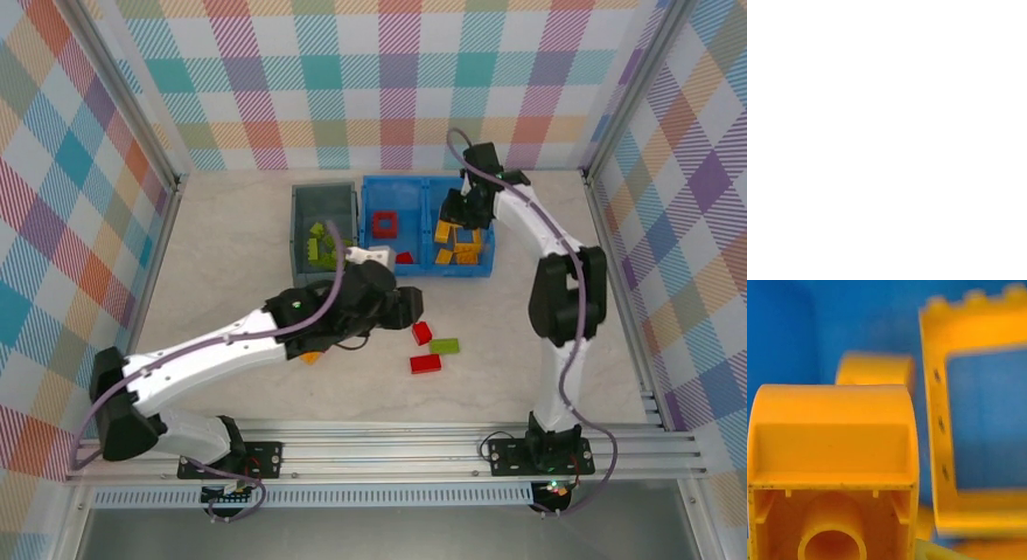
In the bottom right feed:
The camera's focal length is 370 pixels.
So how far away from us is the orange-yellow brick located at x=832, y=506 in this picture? Roughly 6.8 centimeters from the viewpoint.
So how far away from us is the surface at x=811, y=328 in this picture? Roughly 20.3 centimeters from the viewpoint.
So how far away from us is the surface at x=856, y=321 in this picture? Roughly 20.5 centimeters from the viewpoint.
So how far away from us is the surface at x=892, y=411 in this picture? Roughly 6.9 centimeters from the viewpoint.
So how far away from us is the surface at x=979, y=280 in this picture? Roughly 19.4 centimeters from the viewpoint.
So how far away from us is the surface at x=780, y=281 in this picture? Roughly 17.3 centimeters from the viewpoint.
